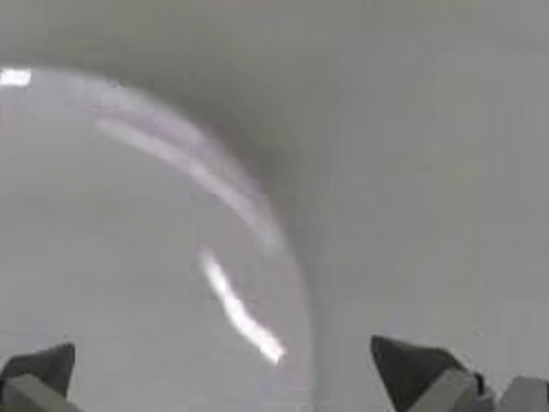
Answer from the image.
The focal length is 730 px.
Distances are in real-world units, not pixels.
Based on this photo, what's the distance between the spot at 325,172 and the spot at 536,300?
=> Roughly 167 millimetres.
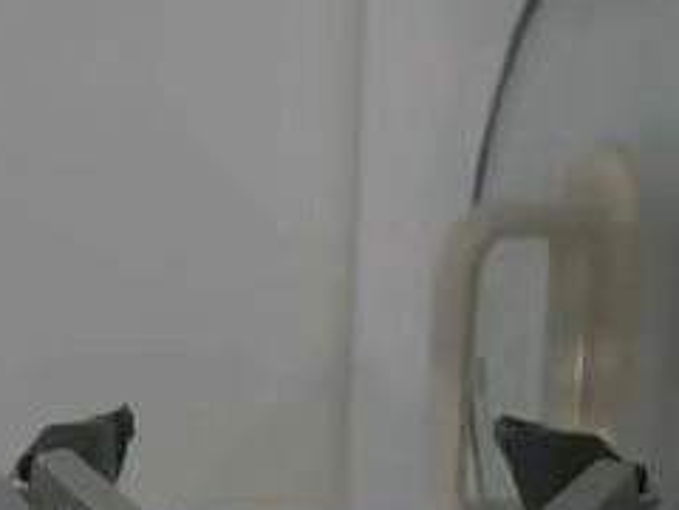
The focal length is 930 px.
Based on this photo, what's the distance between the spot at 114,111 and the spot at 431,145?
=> Roughly 203 millimetres.
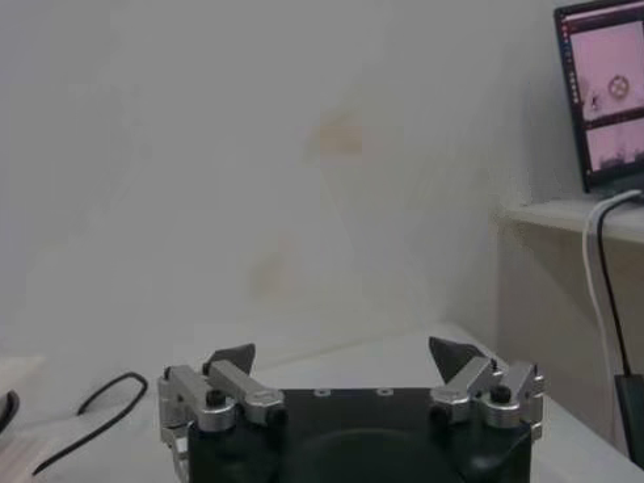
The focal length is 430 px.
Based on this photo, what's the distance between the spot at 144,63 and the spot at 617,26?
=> Roughly 652 millimetres.
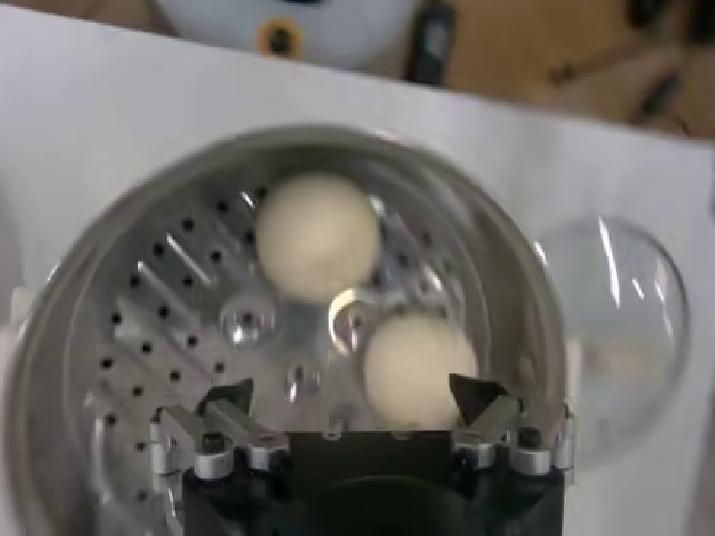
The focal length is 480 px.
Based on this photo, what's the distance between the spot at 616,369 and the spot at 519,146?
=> Roughly 257 millimetres.
